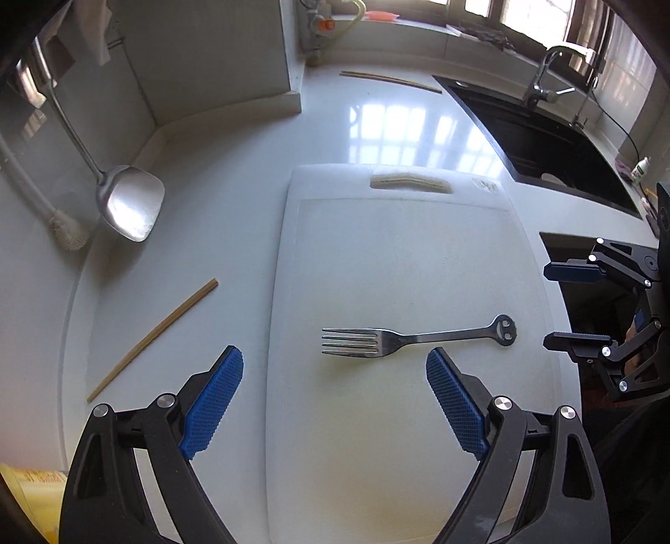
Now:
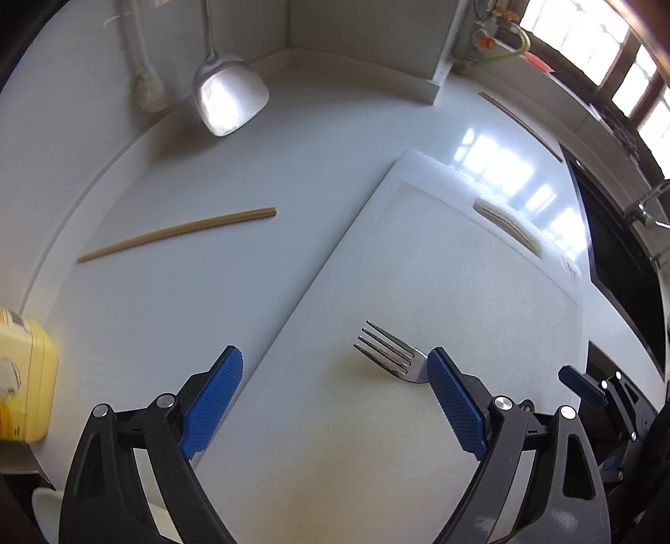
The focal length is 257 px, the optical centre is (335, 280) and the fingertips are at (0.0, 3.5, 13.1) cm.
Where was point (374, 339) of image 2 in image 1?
[337, 340]
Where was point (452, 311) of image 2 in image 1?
[391, 283]
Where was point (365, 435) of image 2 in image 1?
[371, 413]
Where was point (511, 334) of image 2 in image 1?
[455, 273]
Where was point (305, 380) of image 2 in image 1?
[302, 394]
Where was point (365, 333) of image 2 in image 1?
[326, 339]
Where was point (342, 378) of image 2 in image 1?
[329, 377]
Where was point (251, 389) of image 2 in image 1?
[270, 419]
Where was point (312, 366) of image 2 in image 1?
[301, 382]
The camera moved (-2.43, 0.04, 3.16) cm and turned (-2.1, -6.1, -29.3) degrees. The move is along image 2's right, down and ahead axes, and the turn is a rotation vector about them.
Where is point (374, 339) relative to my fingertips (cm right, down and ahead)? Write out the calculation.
Match in image 1: (337, 340)
Lens distortion: small
Without the rotation = (337, 340) rotated by (2.1, 6.1, 29.3) degrees = (336, 331)
Shift in x = 336 - 374 = -38 px
Pixels from centre = 336 - 335 = 1 px
Depth = (focal length * move right - pixels from centre * move ahead) / shift = (257 * (-2.43) - 1 * 3.16) / (-38) = (-624.51 - 3.16) / (-38) = -627.67 / (-38) = 16.5 cm
Right of the camera = (x - centre x) * depth / focal length = (374 - 335) * 16.5 / 257 = 2.5 cm
Down from the camera = (y - centre y) * depth / focal length = (339 - 280) * 16.5 / 257 = 3.8 cm
From the fingertips = (right, down, depth) - fingertips = (2.5, 3.8, 16.5) - (0.0, 3.5, 13.1) = (2.5, 0.3, 3.4) cm
Between the fingers? no
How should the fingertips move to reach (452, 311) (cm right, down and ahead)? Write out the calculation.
Match in image 1: (391, 283)
Lens distortion: too large to triangulate
Depth by eye: about 17.6 cm
Right of the camera: about 8.7 cm
Down from the camera: about 2.3 cm
From the fingertips = (right, down, depth) - fingertips = (8.7, 2.3, 17.6) - (0.0, 3.5, 13.1) = (8.7, -1.2, 4.5) cm
Between the fingers? no
